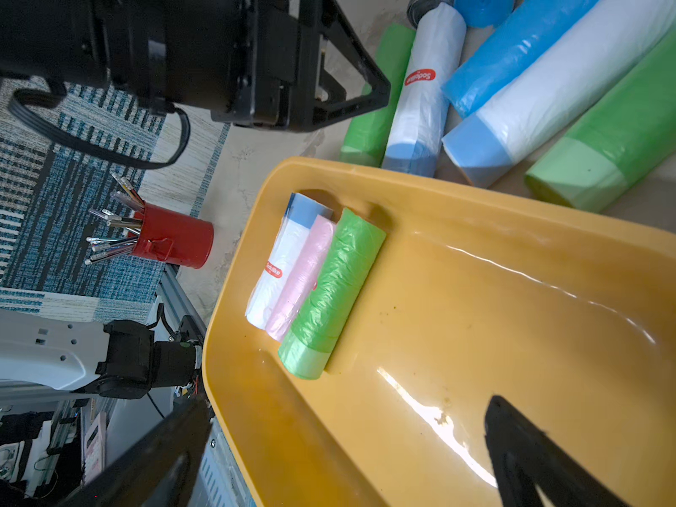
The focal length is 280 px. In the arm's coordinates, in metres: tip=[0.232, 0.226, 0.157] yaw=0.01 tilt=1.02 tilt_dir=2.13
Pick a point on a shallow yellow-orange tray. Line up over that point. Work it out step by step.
Shallow yellow-orange tray: pixel (580, 314)
Spot straight below the gripper: (481, 388)
Error right in the image ~ 0.063 m
Error up in the image ~ 0.042 m
Image right, in the arm's axes = (cos(yaw), sin(yaw)) = (cos(0.01), sin(0.01)) = (1.000, 0.010)
Image up, in the arm's axes = (-sin(yaw), cos(yaw)) = (-0.010, 1.000)
Move = error right * image right + error up * image up = 0.063 * (1.000, 0.010) + 0.042 * (-0.010, 1.000) = (0.063, 0.043) m
New position = tip + move = (0.232, 0.226) + (0.063, 0.043) = (0.295, 0.269) m
Length of the move = sqrt(0.063**2 + 0.043**2) = 0.076 m
Lined up already (within 0.02 m)? 0.076 >= 0.02, so no
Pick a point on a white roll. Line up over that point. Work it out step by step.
White roll: pixel (420, 118)
Spot straight below the gripper: (481, 388)
Error right in the image ~ -0.007 m
Error up in the image ~ 0.194 m
Image right, in the arm's axes = (cos(yaw), sin(yaw)) = (cos(0.01), sin(0.01)) = (1.000, 0.010)
Image up, in the arm's axes = (-sin(yaw), cos(yaw)) = (-0.010, 1.000)
Move = error right * image right + error up * image up = -0.007 * (1.000, 0.010) + 0.194 * (-0.010, 1.000) = (-0.009, 0.194) m
New position = tip + move = (0.232, 0.226) + (-0.009, 0.194) = (0.223, 0.420) m
Length of the move = sqrt((-0.009)**2 + 0.194**2) = 0.194 m
Lined up already (within 0.02 m)? 0.194 >= 0.02, so no
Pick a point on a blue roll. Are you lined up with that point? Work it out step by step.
Blue roll: pixel (541, 20)
Spot straight below the gripper: (481, 388)
Error right in the image ~ 0.083 m
Error up in the image ~ 0.217 m
Image right, in the arm's axes = (cos(yaw), sin(yaw)) = (cos(0.01), sin(0.01)) = (1.000, 0.010)
Image up, in the arm's axes = (-sin(yaw), cos(yaw)) = (-0.010, 1.000)
Move = error right * image right + error up * image up = 0.083 * (1.000, 0.010) + 0.217 * (-0.010, 1.000) = (0.081, 0.218) m
New position = tip + move = (0.232, 0.226) + (0.081, 0.218) = (0.313, 0.444) m
Length of the move = sqrt(0.081**2 + 0.218**2) = 0.233 m
Lined up (within 0.02 m)? 0.233 >= 0.02, so no
